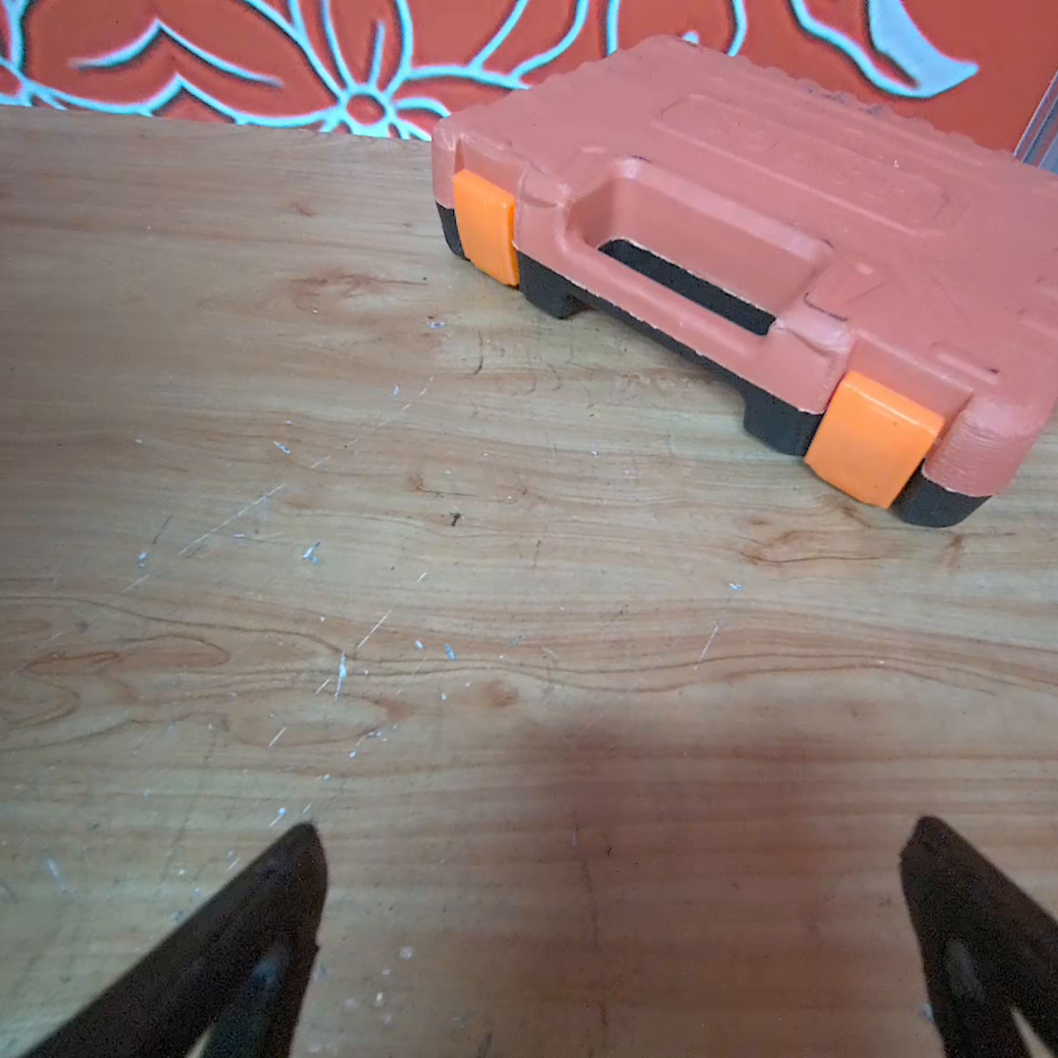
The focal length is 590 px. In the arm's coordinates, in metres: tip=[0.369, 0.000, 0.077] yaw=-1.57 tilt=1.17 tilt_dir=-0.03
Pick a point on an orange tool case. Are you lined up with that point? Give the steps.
Orange tool case: at (845, 255)
Where the gripper would land if lowered vertically: (605, 921)
Gap right in the image: about 0.085 m
Gap up in the image: about 0.195 m
Image right, in the arm's axes = (cos(yaw), sin(yaw)) = (cos(-1.57), sin(-1.57)) = (0.001, -1.000)
Image up, in the arm's axes = (-sin(yaw), cos(yaw)) = (1.000, 0.001)
Move = gap right * image right + gap up * image up = 0.085 * (0.001, -1.000) + 0.195 * (1.000, 0.001) = (0.195, -0.085) m
Target = tip + move = (0.369, 0.000) + (0.195, -0.085) = (0.564, -0.085) m
Distance to move = sqrt(0.195^2 + (-0.085)^2) = 0.213 m
Lined up (within 0.02 m)? 0.213 >= 0.02, so no
